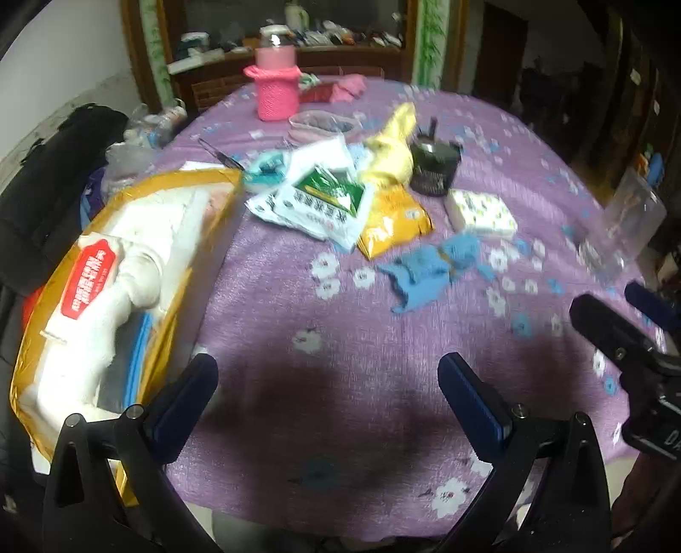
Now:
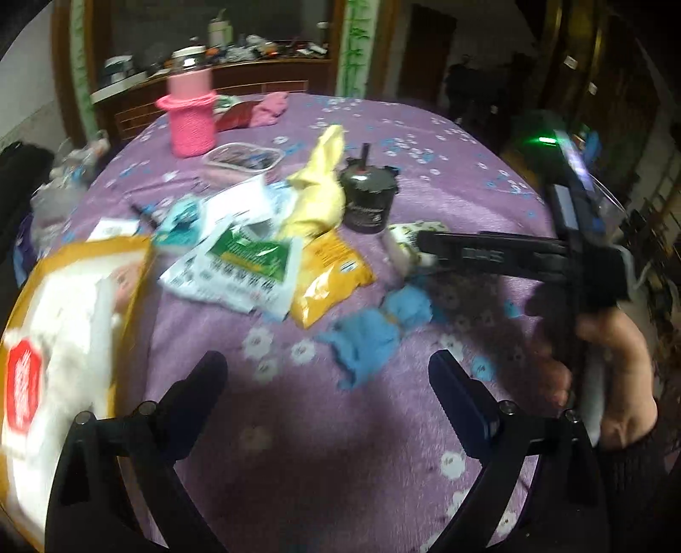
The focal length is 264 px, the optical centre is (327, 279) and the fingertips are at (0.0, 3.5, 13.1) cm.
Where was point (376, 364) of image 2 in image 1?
[427, 296]
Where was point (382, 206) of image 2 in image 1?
[446, 174]
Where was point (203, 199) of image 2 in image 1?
[287, 151]
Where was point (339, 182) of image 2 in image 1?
[409, 148]
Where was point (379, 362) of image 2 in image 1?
[430, 295]
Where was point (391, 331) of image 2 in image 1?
[444, 265]
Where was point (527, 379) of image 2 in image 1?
[562, 350]
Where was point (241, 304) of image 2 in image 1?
[316, 230]
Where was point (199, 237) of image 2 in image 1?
[283, 177]
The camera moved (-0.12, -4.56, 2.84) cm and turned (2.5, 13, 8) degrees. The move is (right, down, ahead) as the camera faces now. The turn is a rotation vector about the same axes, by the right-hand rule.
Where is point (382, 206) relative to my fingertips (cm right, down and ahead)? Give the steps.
Match in image 1: (446, 174)
Lens distortion: too large to triangulate
Depth by eye ≈ 24.9 cm
Right of the camera ≈ 5.4 cm
Down from the camera ≈ -7.2 cm
From the fingertips = (right, down, depth) - fingertips = (5.4, -7.2, 24.9) - (0.0, 3.5, 13.1) = (5.4, -10.7, 11.8) cm
Is that point where the fingertips would close? no
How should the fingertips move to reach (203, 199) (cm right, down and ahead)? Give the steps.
Match in image 1: (287, 151)
Lens distortion: too large to triangulate
Depth by eye ≈ 25.1 cm
Right of the camera ≈ -13.3 cm
Down from the camera ≈ -8.5 cm
From the fingertips = (right, down, depth) - fingertips = (-13.3, -8.5, 25.1) - (0.0, 3.5, 13.1) = (-13.3, -12.0, 12.0) cm
Is that point where the fingertips would close? no
